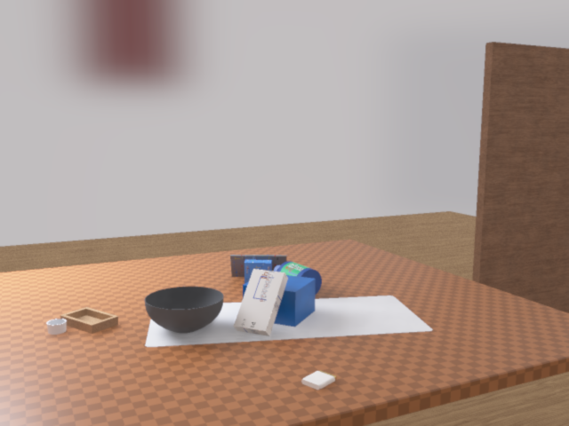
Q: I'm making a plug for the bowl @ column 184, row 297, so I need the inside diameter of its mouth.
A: About 6 inches.
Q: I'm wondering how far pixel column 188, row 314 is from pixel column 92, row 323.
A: About 8 inches.
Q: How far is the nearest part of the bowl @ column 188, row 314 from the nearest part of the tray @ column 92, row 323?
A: About 3 inches.
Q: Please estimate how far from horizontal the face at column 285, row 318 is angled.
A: About 90°.
